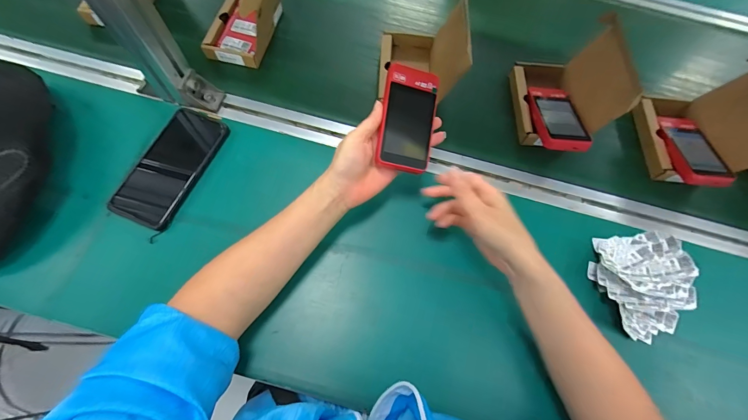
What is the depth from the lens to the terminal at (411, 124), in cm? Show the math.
Opposite edges: (413, 67), (400, 171)
True span across the view ≈ 12.2 cm
Span in pixels = sqrt((413 - 400)^2 + (171 - 67)^2) = 105 px
Focal length ≈ 340 px
Distance = focal length * true span / span in pixels = 340 * 12.2 / 105 = 39.5 cm
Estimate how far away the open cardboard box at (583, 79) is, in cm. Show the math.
Opposite edges: (516, 125), (633, 61)
True span across the view ≈ 19.0 cm
Span in pixels = sqrt((633 - 516)^2 + (125 - 61)^2) = 133 px
Distance = focal length * true span / span in pixels = 340 * 19.0 / 133 = 48.6 cm
